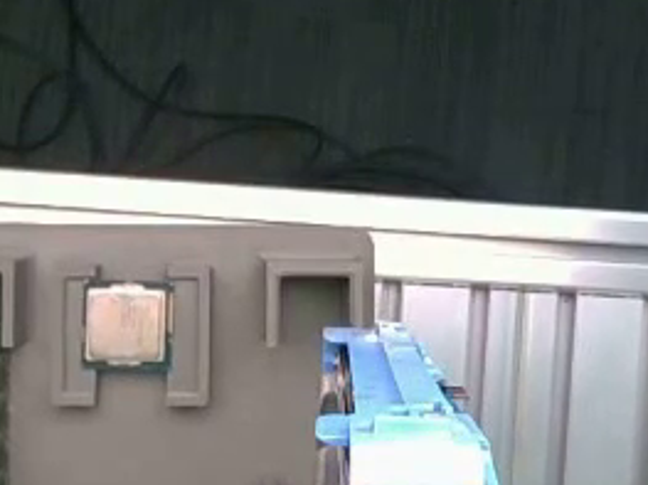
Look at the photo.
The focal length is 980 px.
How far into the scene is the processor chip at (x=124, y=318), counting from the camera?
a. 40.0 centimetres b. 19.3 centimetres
a
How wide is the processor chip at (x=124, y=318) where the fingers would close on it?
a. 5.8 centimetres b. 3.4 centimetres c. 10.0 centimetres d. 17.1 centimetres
b
